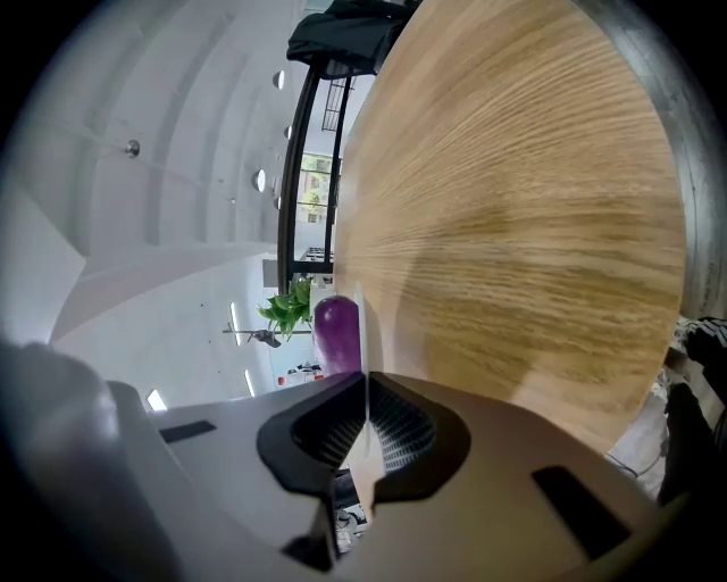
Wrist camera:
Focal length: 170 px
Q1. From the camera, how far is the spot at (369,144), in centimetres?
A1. 27.6 cm

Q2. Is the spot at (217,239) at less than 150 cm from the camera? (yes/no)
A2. no

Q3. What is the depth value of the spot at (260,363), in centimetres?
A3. 473.7 cm

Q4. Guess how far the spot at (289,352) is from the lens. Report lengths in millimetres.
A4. 5003 mm

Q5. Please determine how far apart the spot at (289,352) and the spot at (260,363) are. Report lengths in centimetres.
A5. 102.4 cm

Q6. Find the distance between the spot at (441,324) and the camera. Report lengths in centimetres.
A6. 11.3 cm

